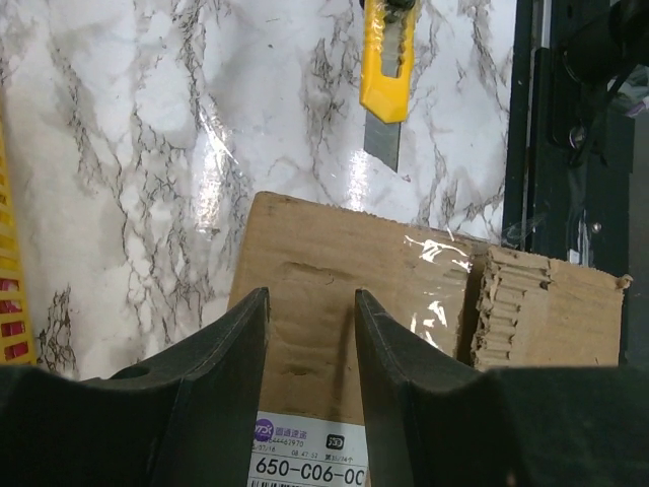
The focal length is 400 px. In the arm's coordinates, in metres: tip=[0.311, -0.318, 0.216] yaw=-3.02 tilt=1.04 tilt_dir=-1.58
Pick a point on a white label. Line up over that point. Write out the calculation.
White label: pixel (298, 451)
Going straight down, the gripper lands at: (307, 298)
Gap right in the image ~ -0.003 m
Gap up in the image ~ -0.056 m
Image right, in the arm's axes = (cos(yaw), sin(yaw)) = (cos(-3.02), sin(-3.02)) = (-0.993, -0.121)
Image up, in the arm's axes = (-sin(yaw), cos(yaw)) = (0.121, -0.993)
Move = gap right * image right + gap up * image up = -0.003 * (-0.993, -0.121) + (-0.056) * (0.121, -0.993) = (-0.004, 0.056) m
Target = tip + move = (0.311, -0.318) + (-0.004, 0.056) = (0.307, -0.262) m
Distance to move = sqrt((-0.004)**2 + 0.056**2) = 0.056 m
Lined up before moving (within 0.02 m)? 0.056 >= 0.02, so no
